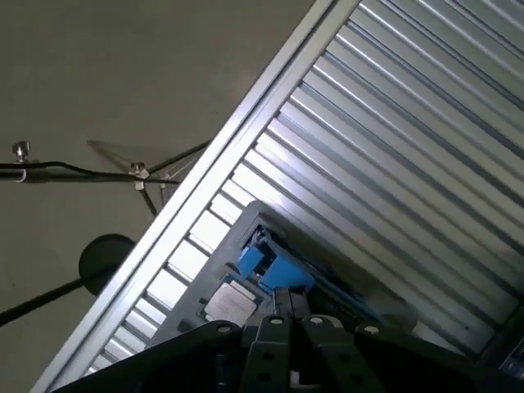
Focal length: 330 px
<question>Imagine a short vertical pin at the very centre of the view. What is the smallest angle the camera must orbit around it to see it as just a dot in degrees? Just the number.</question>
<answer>1</answer>
